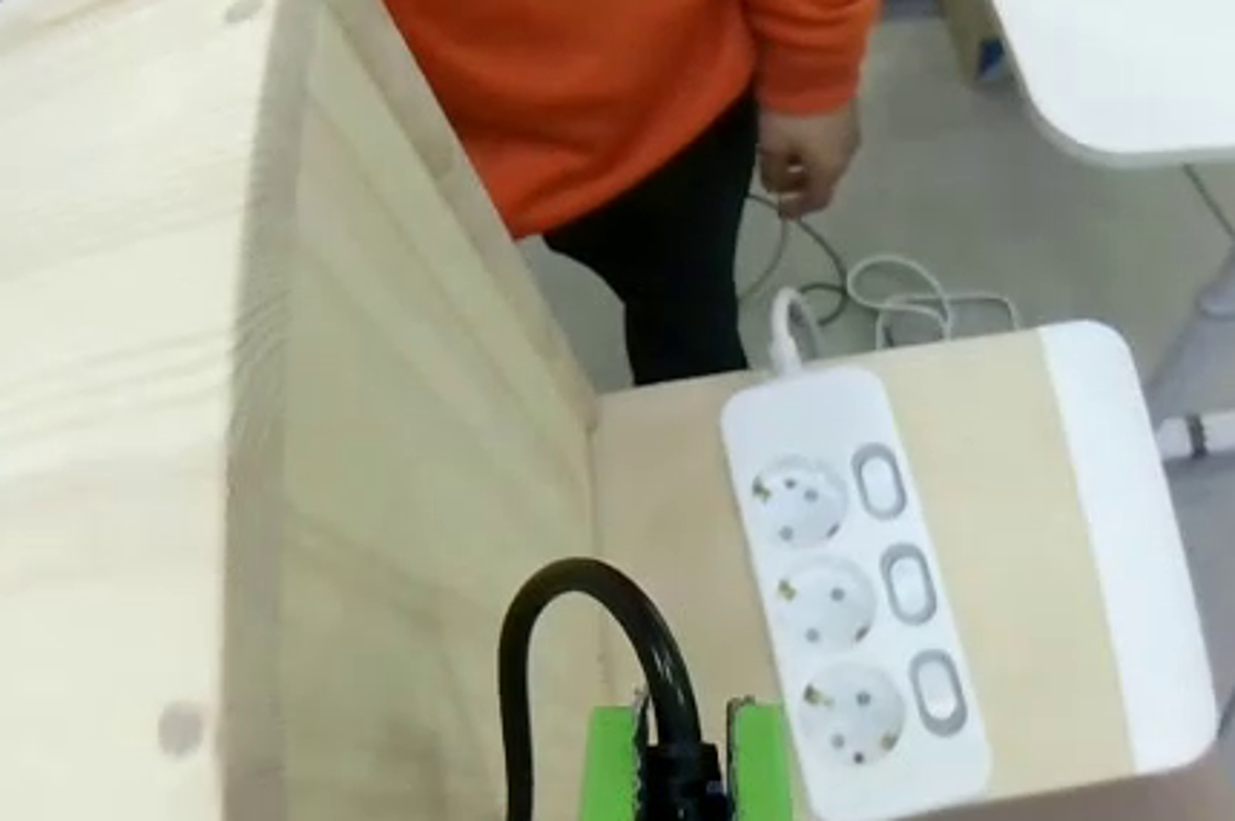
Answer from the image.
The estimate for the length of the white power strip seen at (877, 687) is 17.7 centimetres.
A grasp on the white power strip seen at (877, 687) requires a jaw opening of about 6.8 centimetres.
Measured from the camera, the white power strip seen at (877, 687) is 36.7 centimetres away.
